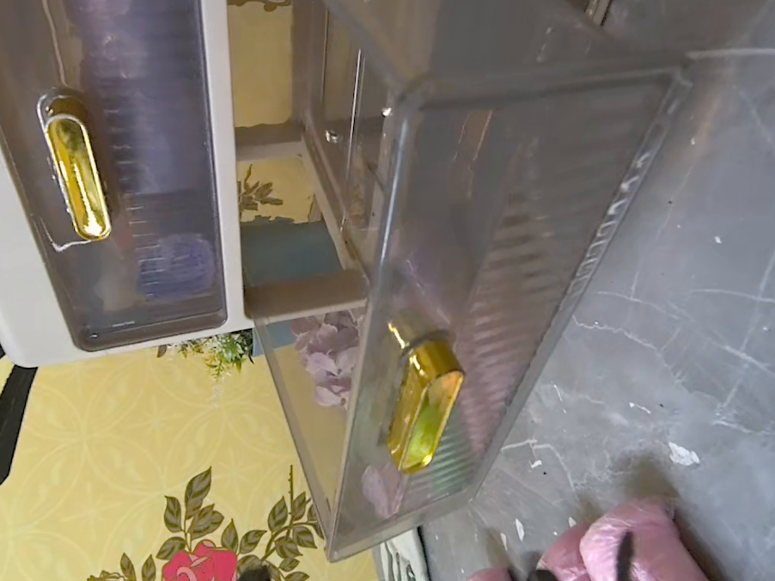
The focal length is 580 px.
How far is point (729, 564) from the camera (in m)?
0.224
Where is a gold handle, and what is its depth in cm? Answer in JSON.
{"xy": [64, 114], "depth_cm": 19.0}
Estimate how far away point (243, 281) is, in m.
0.282
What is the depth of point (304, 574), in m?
0.799
